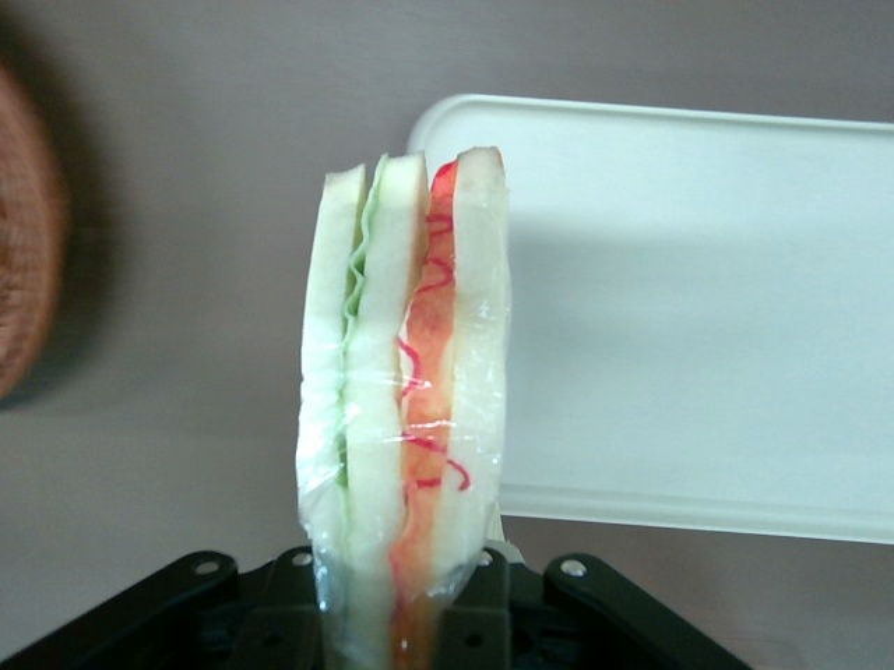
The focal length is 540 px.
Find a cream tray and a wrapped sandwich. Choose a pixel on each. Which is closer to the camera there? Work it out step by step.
Cream tray: pixel (699, 309), depth: about 33.1 cm
Wrapped sandwich: pixel (407, 405), depth: about 11.0 cm
Comparison: 11.0 < 33.1
Closer: wrapped sandwich
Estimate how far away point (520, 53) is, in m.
0.29
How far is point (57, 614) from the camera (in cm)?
44.2
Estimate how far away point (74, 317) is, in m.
0.35
